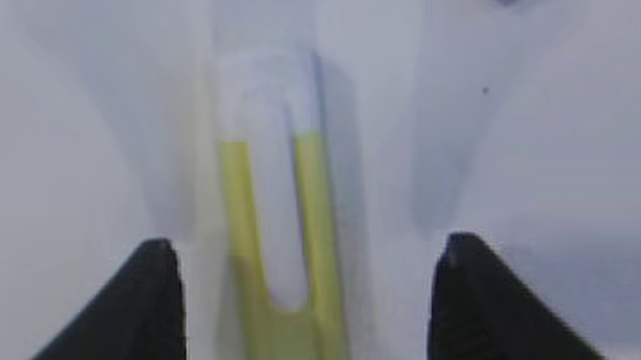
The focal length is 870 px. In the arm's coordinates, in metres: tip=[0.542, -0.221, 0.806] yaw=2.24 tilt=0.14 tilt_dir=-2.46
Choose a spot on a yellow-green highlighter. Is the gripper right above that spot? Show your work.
Yellow-green highlighter: at (274, 156)
Spot straight below the gripper: (302, 257)
Gap right in the image ≈ -0.004 m
Gap up in the image ≈ 0.015 m
Image right, in the arm's axes = (cos(yaw), sin(yaw)) = (cos(2.24), sin(2.24)) = (-0.620, 0.784)
Image up, in the arm's axes = (-sin(yaw), cos(yaw)) = (-0.784, -0.620)
Move = gap right × image right + gap up × image up = -0.004 × (-0.620, 0.784) + 0.015 × (-0.784, -0.620) = (-0.009, -0.012) m
New position = tip + move = (0.542, -0.221) + (-0.009, -0.012) = (0.533, -0.233) m
Length of the move = √((-0.009)² + (-0.012)²) = 0.015 m
Lined up (within 0.02 m)? 0.015 < 0.02, so yes
